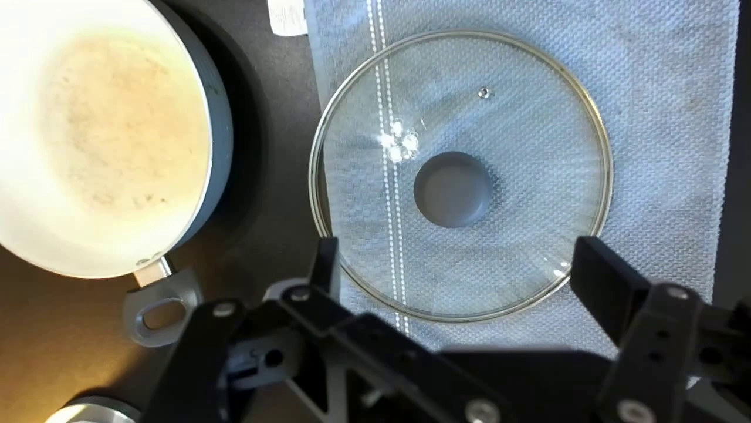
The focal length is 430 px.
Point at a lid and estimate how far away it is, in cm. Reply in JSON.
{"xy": [462, 163], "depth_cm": 33.6}
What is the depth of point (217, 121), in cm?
36.7
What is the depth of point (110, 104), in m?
0.443
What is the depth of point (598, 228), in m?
0.369
